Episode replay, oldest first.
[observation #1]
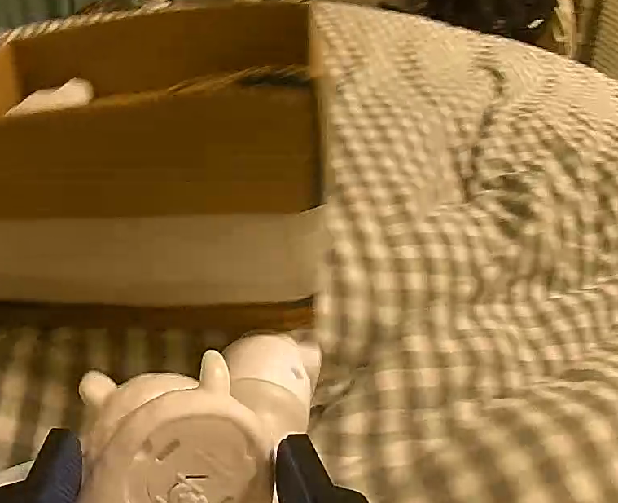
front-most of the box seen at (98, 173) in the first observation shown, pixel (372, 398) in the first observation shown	The box seen at (98, 173) in the first observation shown
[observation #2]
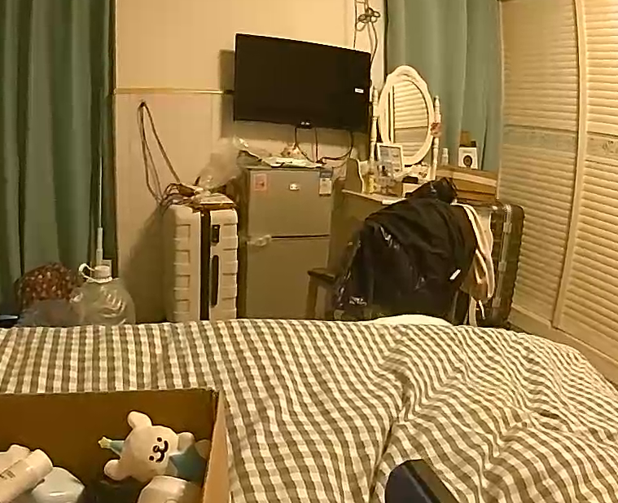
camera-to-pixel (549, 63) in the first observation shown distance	652mm
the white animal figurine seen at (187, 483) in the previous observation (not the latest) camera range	101mm
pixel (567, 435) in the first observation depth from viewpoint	162mm
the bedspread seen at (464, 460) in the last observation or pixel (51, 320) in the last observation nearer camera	The bedspread seen at (464, 460) in the last observation
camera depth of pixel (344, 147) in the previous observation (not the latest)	379mm
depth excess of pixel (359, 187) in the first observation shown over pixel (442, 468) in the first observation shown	169mm
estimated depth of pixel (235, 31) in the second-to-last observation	309mm
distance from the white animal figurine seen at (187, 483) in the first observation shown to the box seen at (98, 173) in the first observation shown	113mm
